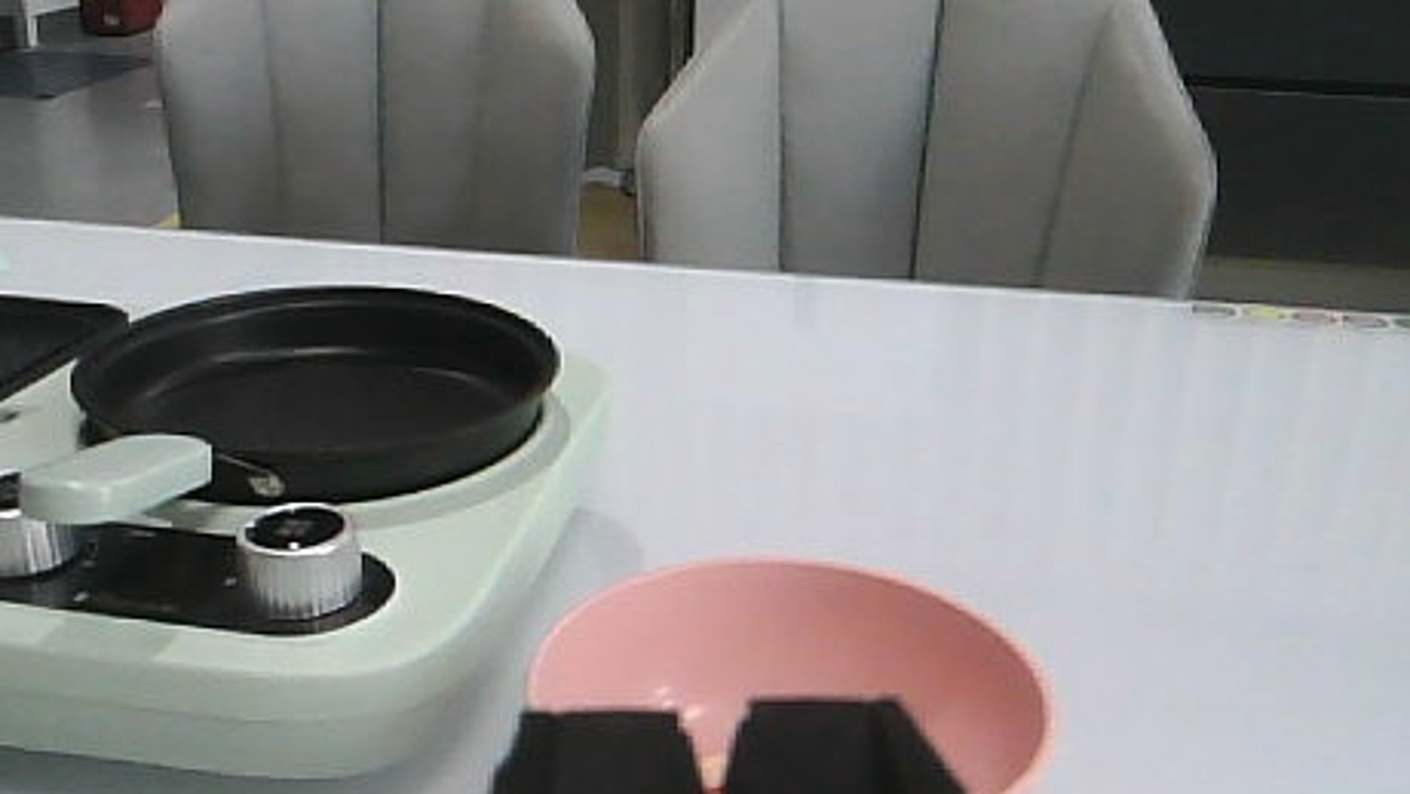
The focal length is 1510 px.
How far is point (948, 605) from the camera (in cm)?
42.4
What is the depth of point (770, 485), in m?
0.636
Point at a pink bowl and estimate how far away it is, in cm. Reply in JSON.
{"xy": [709, 639], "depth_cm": 42.9}
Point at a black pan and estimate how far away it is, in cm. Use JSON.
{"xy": [341, 393], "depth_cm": 56.0}
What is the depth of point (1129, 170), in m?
1.223
